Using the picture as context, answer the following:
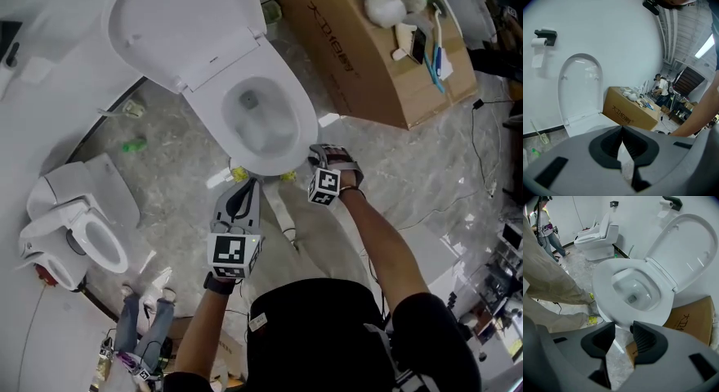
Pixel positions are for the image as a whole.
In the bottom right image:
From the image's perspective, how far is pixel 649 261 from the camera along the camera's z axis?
39.4 centimetres

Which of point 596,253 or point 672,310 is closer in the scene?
point 672,310

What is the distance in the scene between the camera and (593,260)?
3.191ft

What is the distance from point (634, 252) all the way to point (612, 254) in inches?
19.08

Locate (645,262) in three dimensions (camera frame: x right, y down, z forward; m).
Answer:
(0.191, -0.248, 0.400)

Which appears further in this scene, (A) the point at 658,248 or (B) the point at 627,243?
(B) the point at 627,243

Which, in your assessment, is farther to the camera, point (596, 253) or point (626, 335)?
point (596, 253)

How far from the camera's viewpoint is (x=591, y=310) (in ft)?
2.111

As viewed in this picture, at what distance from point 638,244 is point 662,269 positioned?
0.618 meters

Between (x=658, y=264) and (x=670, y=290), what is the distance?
22.3 cm

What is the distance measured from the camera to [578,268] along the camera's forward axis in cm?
86.9

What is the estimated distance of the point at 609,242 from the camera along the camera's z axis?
2.456 ft

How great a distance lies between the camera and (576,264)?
902 mm

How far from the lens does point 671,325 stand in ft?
1.226

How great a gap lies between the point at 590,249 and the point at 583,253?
0.497 m

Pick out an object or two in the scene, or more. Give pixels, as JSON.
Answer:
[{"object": "seat", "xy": [605, 292]}]

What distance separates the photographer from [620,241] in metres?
0.937

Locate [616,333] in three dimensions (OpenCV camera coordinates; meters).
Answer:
(-0.053, 0.442, 0.578)
